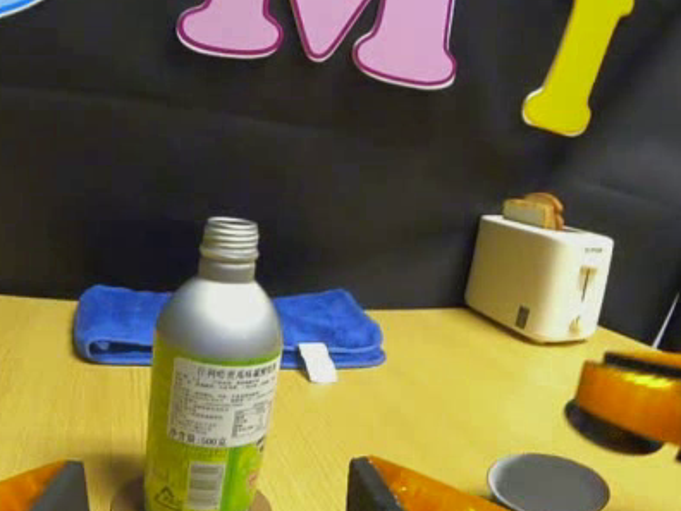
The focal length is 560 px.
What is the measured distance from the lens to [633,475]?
0.37 meters

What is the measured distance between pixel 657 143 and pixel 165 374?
0.90 m

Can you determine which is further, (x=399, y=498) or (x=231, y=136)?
(x=231, y=136)

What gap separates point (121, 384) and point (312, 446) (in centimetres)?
17.1

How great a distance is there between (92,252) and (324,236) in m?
0.28

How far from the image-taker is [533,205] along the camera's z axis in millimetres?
757

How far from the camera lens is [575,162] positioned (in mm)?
789

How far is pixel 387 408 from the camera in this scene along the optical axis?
0.48 meters

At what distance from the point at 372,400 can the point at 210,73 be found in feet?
1.32

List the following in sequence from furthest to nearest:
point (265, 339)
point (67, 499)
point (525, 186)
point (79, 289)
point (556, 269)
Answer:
point (525, 186), point (556, 269), point (79, 289), point (265, 339), point (67, 499)

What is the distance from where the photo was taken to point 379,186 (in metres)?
0.68

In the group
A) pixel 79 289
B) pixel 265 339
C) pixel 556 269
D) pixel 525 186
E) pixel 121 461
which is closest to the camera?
pixel 265 339

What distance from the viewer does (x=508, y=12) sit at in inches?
25.65

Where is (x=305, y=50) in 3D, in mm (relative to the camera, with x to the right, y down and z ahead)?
(-32, -251, 568)

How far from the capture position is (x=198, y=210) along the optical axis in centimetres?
59.6

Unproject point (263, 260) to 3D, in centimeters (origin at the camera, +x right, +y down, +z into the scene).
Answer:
(-9.0, 0.7, 65.7)

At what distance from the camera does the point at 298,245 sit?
66.7cm

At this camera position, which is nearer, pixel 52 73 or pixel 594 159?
pixel 52 73

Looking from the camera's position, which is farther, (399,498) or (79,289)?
(79,289)

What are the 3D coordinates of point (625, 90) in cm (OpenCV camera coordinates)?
(47.0, -28.1, 77.1)

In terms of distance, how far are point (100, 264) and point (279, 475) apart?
1.168ft

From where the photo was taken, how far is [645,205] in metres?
0.85

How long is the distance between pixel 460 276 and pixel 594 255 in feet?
0.67
